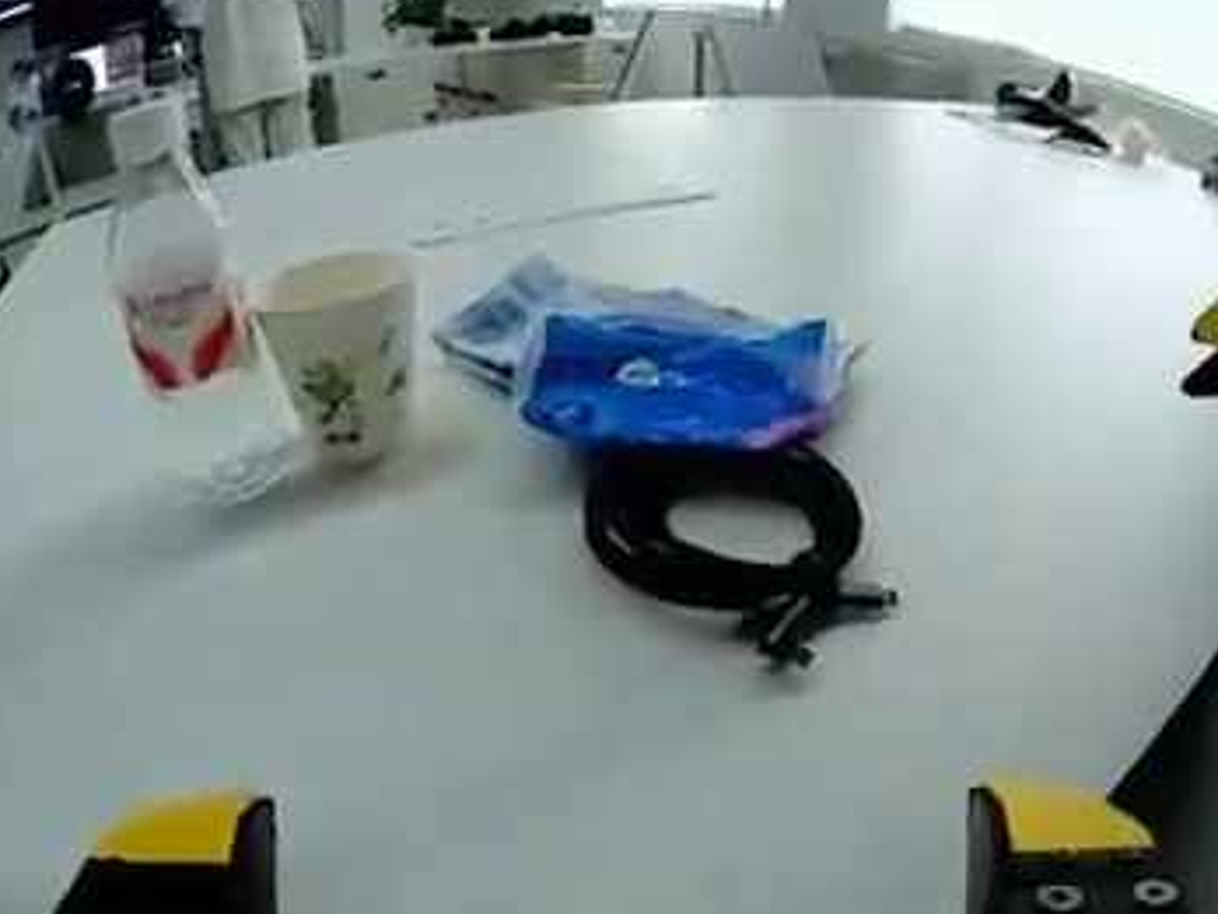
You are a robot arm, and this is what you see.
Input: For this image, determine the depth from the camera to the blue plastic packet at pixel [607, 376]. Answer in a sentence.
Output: From the viewpoint of this photo, the blue plastic packet at pixel [607, 376] is 32.5 centimetres away.
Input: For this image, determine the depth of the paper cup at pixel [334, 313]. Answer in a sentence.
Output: From the viewpoint of this photo, the paper cup at pixel [334, 313] is 27.1 centimetres away.
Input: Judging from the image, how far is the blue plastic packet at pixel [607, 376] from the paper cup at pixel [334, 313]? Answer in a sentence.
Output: The direct distance between the blue plastic packet at pixel [607, 376] and the paper cup at pixel [334, 313] works out to 12.1 centimetres.
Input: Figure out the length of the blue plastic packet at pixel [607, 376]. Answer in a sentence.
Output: Measured end to end, the blue plastic packet at pixel [607, 376] is approximately 13.5 centimetres.
